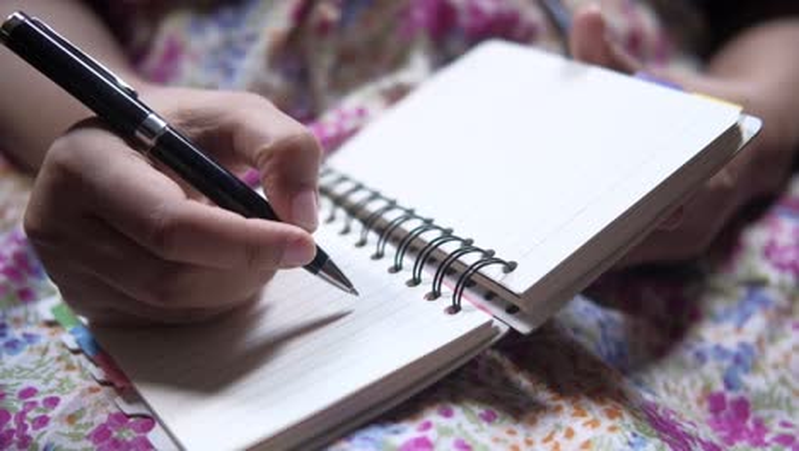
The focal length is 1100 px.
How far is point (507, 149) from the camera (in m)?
0.397
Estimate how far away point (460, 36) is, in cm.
50.1
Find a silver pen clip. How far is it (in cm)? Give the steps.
Location: (86, 58)
Opposite edges: (31, 19), (137, 96)
Apparent size = √((137 - 31)² + (96 - 19)²) = 131 px
Real size ≈ 4.1 cm
Depth = focal length × real size / apparent size = 1100 × 4.1 / 131 = 34.4 cm
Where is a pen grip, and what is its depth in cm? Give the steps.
Location: (209, 176)
Opposite edges: (156, 140), (279, 219)
Apparent size = √((279 - 156)² + (219 - 140)²) = 146 px
Real size ≈ 4.5 cm
Depth = focal length × real size / apparent size = 1100 × 4.5 / 146 = 33.9 cm
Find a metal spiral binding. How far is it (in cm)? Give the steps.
Location: (408, 236)
Opposite edges: (321, 185), (509, 272)
Apparent size = √((509 - 321)² + (272 - 185)²) = 207 px
Real size ≈ 7.6 cm
Depth = focal length × real size / apparent size = 1100 × 7.6 / 207 = 40.4 cm
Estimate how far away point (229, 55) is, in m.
0.465
